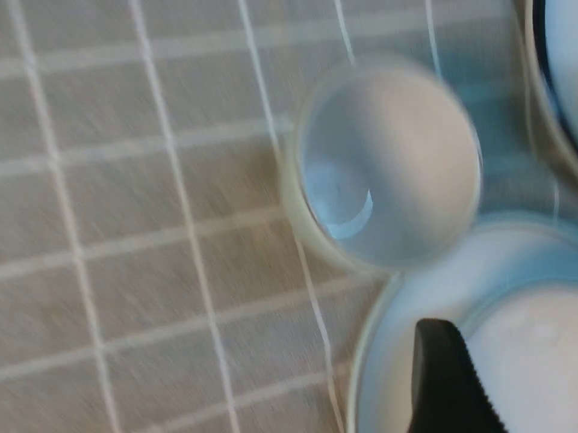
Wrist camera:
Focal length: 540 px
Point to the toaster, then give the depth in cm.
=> I can't find the toaster in this picture.
How much distance separates the camera from the cup at (390, 163)?
=> The cup at (390, 163) sits about 27.4 centimeters away.
Depth of the bowl at (534, 373) from the viewer?
=> Maybe 28.3 centimeters.
